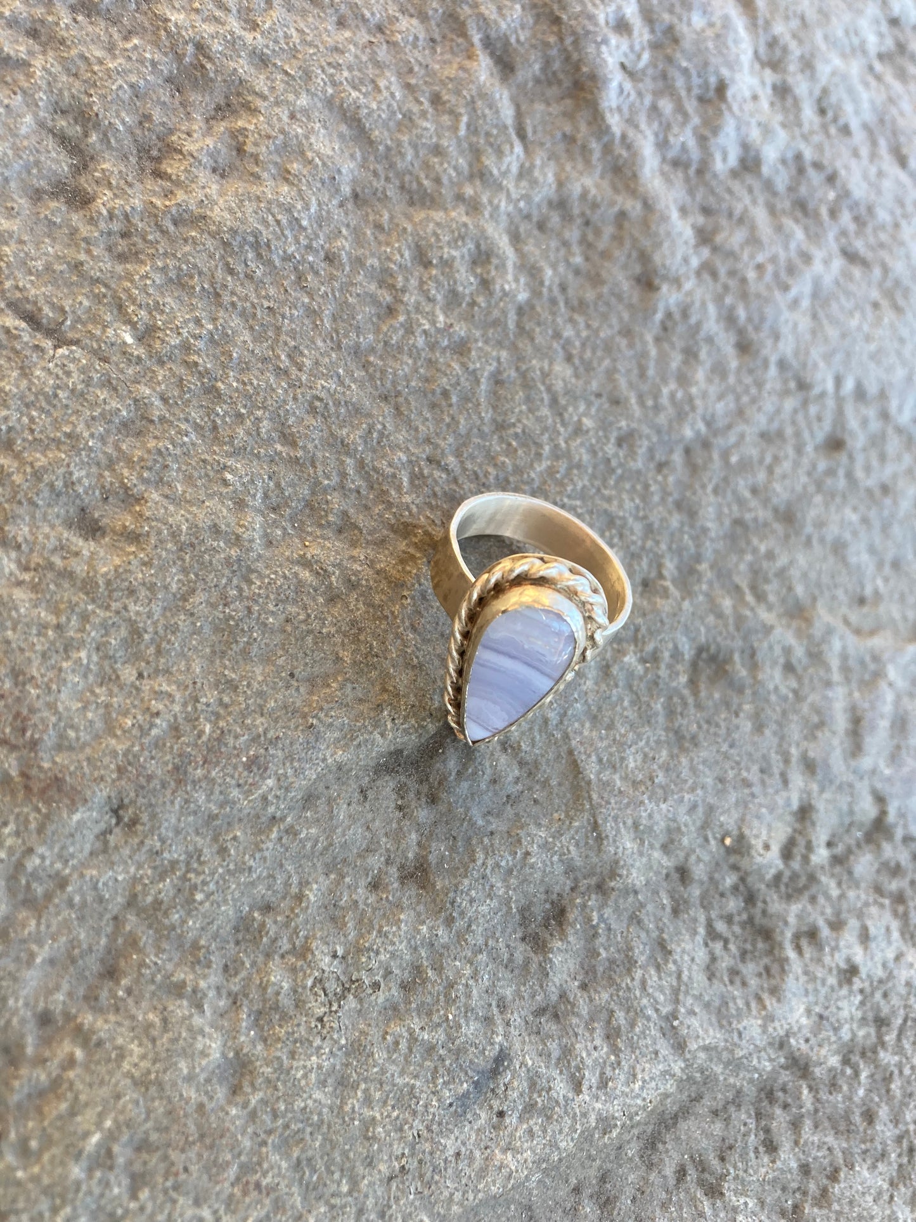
Question: i need the depth for the twisted rope bezel near (506,581)
(Unit: inches) A rough figure will do.
Answer: 5

Question: distance from the ring near (523,610) to the ring shank near (532,534)? (Unit: inches) A rough figure will do.
Answer: 1

Question: Relative to the camera, is the ring near (523,610) farther off than the ring shank near (532,534)?
Answer: no

Question: closest to cam between the spot at pixel (575,13) and the metal setting frame near (542,566)?
Answer: metal setting frame near (542,566)

